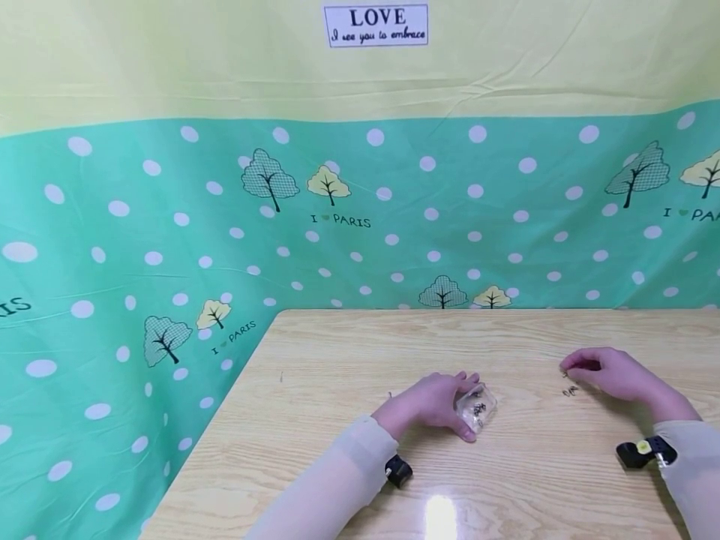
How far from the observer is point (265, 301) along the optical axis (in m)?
0.836

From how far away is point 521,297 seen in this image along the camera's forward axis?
2.325ft

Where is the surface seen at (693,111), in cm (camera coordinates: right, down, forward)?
(48.2, -25.4, 45.2)

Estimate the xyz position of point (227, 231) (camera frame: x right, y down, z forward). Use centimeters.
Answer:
(-25.7, -8.3, 72.2)

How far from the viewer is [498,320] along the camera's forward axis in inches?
27.57

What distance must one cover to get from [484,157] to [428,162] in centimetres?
8.9

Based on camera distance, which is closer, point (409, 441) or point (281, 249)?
point (409, 441)

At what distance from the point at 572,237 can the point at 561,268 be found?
0.078 meters

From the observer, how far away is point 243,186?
660 mm

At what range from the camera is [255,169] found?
0.632 m

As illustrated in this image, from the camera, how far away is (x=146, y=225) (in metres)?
0.632

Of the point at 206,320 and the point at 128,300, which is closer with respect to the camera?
the point at 128,300

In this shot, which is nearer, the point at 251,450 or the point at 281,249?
the point at 251,450

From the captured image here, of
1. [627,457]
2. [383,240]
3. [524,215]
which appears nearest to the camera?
[627,457]

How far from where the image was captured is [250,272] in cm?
79.0

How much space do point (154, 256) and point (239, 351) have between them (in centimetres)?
30.4

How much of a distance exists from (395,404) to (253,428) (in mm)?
269

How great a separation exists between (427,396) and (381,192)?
0.366 metres

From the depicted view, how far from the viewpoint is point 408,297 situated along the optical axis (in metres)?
0.759

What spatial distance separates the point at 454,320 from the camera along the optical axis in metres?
0.722

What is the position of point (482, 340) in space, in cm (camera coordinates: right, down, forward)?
(24.0, 15.3, 65.9)

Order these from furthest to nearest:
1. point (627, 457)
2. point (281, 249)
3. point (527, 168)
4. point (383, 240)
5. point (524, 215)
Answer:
point (281, 249) > point (383, 240) > point (524, 215) > point (527, 168) > point (627, 457)

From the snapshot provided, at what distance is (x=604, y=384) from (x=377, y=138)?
1.774ft
